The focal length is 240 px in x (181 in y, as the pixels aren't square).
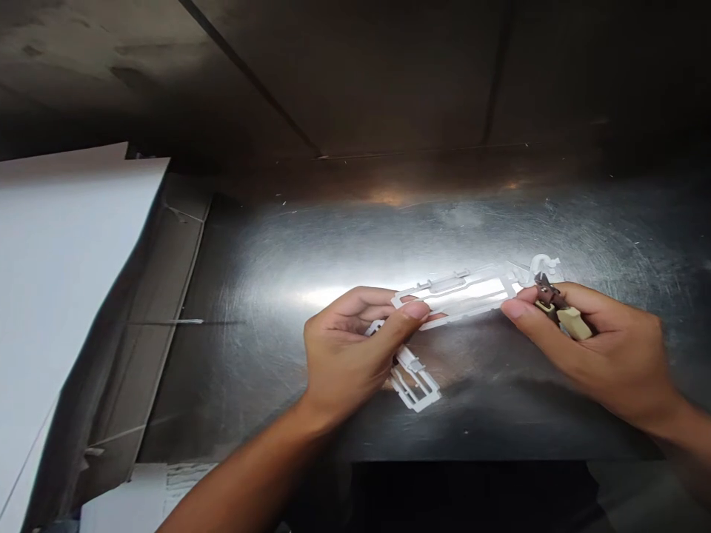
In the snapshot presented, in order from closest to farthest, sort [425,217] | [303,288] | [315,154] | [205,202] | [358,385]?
[358,385], [425,217], [303,288], [315,154], [205,202]

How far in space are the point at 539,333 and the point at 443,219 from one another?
9.23 inches

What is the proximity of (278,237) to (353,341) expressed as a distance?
0.27 meters

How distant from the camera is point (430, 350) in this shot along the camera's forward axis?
272 millimetres

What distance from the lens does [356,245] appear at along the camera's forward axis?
1.138 ft

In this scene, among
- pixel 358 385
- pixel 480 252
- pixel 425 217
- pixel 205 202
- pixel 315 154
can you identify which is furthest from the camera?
pixel 205 202

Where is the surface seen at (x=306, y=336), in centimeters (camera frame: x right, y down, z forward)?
(-3.3, 6.8, 19.4)

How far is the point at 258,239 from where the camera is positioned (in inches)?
16.21

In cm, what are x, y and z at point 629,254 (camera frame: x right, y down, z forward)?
(33.8, -2.0, 20.7)

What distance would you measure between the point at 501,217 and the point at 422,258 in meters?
0.13

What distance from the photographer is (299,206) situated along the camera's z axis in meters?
0.40

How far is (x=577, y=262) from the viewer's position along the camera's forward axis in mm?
231

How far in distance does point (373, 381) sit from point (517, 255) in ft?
0.81

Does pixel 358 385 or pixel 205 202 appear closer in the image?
pixel 358 385

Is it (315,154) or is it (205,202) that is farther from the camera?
(205,202)

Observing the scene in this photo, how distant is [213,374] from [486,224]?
43.8 cm

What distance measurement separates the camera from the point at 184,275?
0.42 metres

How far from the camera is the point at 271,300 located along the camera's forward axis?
37.0cm

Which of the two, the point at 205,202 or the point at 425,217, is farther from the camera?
the point at 205,202

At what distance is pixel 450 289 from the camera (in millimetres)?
161

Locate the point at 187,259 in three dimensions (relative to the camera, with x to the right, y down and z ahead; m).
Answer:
(-0.223, -0.013, 0.426)

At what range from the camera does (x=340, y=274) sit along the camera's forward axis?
1.123 feet

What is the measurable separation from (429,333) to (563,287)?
182 millimetres
